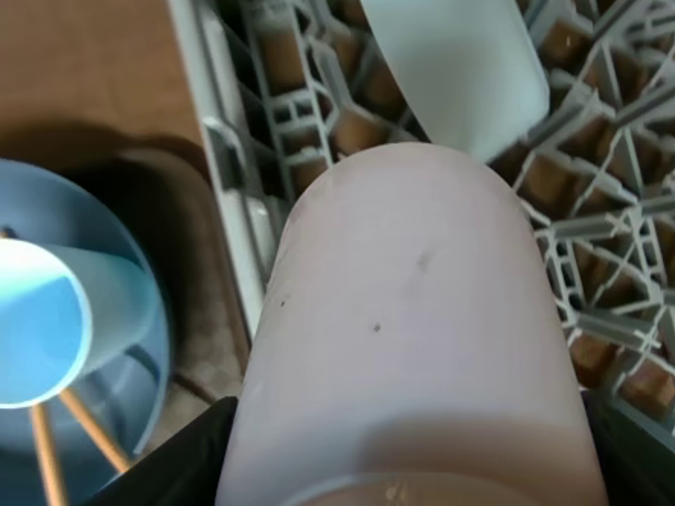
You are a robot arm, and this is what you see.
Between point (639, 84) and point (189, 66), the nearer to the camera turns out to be point (189, 66).
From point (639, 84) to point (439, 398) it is 29.0 cm.
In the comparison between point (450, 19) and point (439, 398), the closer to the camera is point (439, 398).
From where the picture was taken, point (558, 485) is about 6.6 cm away.
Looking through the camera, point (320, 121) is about 29.5 cm away.
